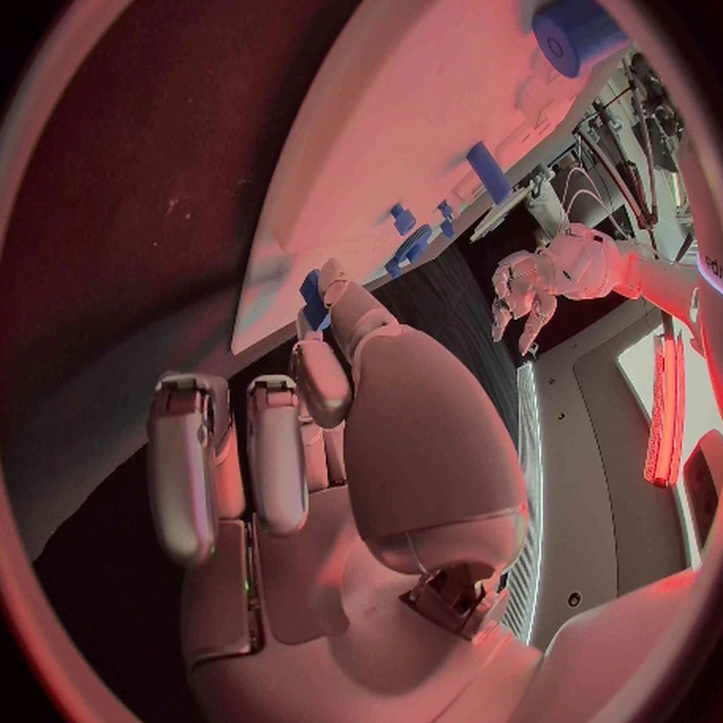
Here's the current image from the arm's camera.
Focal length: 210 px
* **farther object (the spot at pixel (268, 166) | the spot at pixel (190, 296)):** spot at pixel (190, 296)
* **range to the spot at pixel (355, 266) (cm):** 20.8
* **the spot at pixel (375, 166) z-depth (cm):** 7.4
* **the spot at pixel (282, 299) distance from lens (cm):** 16.3
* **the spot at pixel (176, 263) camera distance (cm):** 6.3
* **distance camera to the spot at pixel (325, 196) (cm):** 7.2
